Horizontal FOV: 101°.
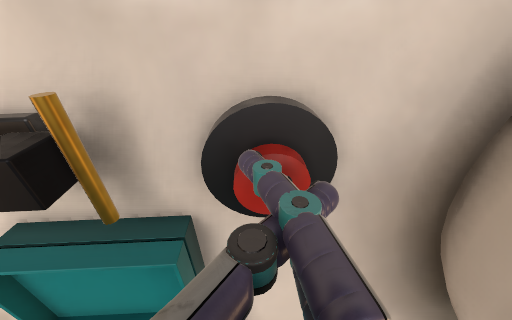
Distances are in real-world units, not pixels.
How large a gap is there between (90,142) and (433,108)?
0.278 metres

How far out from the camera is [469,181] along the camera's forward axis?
196 mm

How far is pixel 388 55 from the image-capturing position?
14.6 cm

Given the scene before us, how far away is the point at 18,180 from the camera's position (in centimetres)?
12.5

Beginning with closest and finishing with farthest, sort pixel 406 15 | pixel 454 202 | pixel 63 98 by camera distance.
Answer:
1. pixel 406 15
2. pixel 63 98
3. pixel 454 202

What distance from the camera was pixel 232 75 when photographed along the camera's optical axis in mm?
150

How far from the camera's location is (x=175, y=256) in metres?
0.180

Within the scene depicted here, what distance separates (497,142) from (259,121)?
20.0 centimetres

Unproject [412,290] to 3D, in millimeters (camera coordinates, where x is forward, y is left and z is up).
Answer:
(319, -236, -197)

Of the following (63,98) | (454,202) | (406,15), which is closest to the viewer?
(406,15)

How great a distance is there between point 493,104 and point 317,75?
5.74 inches

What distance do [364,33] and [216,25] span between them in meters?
0.096

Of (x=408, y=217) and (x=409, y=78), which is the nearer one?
(x=409, y=78)

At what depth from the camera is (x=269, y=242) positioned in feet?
0.228

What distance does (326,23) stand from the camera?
135 millimetres

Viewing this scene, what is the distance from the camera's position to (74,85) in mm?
150

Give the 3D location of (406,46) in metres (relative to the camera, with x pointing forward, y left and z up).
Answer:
(0.144, -0.102, 0.077)

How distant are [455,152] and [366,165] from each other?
7.9cm

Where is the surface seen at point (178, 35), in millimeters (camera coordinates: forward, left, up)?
(136, 50, 80)

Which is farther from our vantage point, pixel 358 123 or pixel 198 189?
pixel 198 189

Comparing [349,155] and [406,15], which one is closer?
[406,15]

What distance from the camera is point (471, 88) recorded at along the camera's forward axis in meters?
0.160

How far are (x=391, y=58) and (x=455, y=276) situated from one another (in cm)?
21.9
